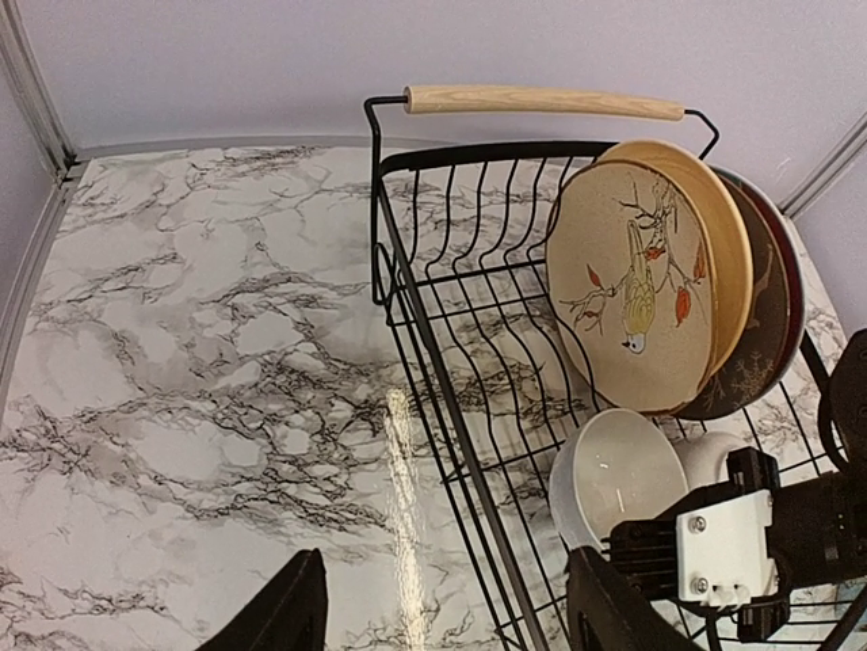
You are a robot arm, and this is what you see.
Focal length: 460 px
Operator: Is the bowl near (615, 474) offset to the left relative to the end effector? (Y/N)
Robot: N
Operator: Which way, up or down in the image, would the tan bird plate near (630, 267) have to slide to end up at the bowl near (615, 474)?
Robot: down
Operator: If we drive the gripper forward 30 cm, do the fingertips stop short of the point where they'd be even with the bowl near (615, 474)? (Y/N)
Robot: N
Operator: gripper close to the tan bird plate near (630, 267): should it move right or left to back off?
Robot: left
